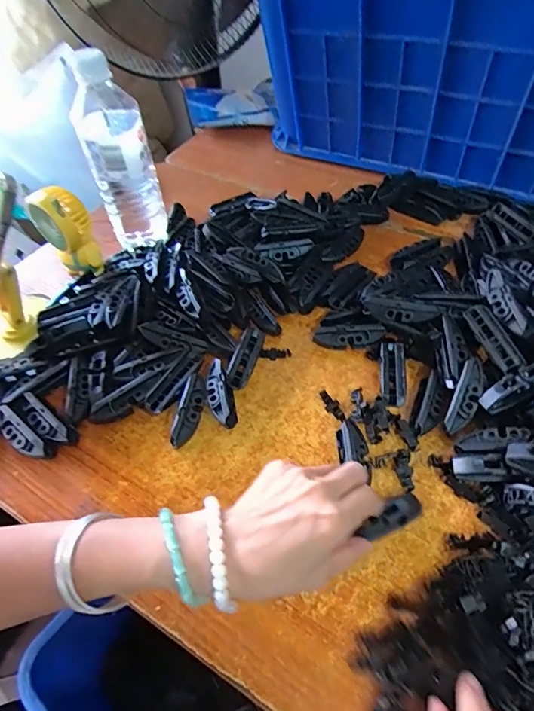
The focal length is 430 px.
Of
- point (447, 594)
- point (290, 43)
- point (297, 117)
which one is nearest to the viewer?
point (447, 594)

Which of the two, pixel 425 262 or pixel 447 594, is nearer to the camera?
pixel 447 594

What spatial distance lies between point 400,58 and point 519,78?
13.3cm

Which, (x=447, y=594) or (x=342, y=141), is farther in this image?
(x=342, y=141)

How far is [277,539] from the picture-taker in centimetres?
25.7

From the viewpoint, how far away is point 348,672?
0.922 feet

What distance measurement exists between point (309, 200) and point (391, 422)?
1.105 feet

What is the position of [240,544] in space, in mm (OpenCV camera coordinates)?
(-16, 114, 258)

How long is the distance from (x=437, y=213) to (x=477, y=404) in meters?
0.301

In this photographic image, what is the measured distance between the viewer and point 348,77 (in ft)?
1.842

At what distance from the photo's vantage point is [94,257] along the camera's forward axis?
1.693 ft

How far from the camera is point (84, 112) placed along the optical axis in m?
0.458

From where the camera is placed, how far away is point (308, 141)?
66.7 centimetres

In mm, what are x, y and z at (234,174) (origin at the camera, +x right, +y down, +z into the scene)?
(-51, -291, 689)

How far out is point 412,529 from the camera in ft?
1.093

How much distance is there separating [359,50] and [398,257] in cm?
25.9

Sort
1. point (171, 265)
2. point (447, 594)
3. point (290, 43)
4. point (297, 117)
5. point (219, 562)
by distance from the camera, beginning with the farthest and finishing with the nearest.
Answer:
point (297, 117) > point (290, 43) > point (171, 265) > point (447, 594) > point (219, 562)

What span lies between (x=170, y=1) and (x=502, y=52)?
18.86 inches

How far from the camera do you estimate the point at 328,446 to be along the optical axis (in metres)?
0.379

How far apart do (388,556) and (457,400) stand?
142 mm

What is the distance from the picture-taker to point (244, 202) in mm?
580

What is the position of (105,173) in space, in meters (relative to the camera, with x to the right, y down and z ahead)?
(-0.177, -0.199, 0.469)
